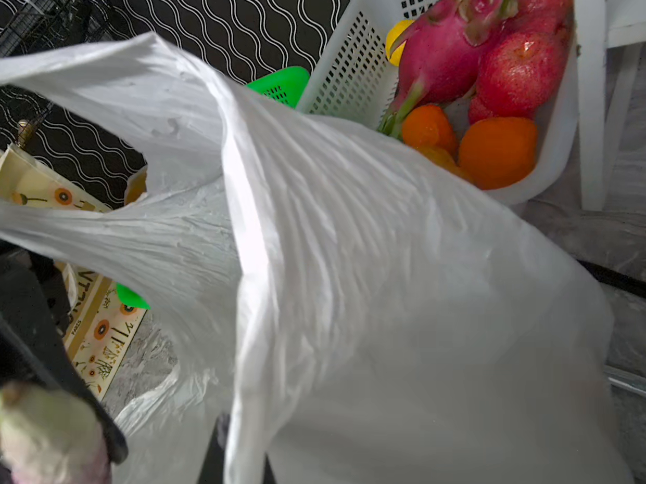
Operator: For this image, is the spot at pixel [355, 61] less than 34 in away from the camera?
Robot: yes
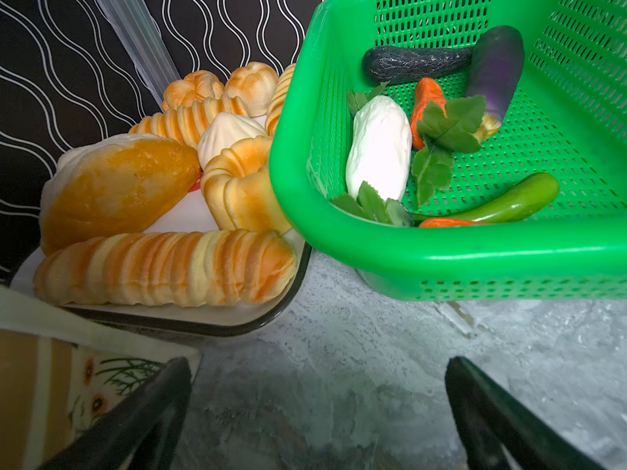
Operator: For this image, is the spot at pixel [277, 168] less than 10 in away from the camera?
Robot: yes
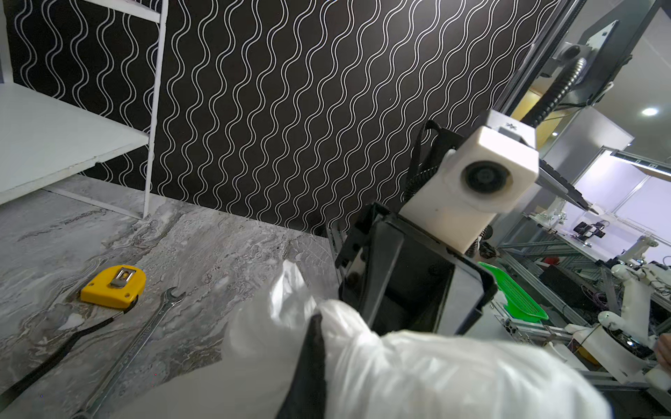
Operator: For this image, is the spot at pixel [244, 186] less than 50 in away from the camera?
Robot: yes
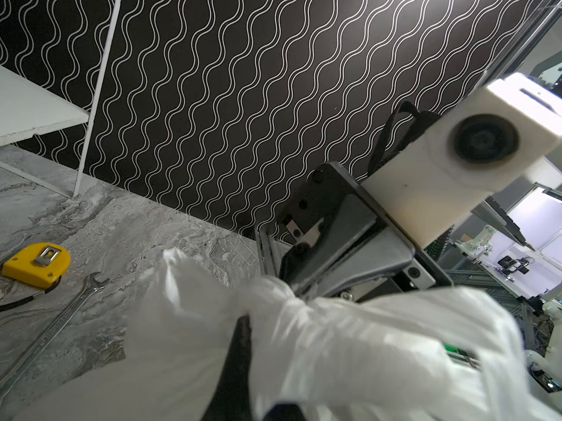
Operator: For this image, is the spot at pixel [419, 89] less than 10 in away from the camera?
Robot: no
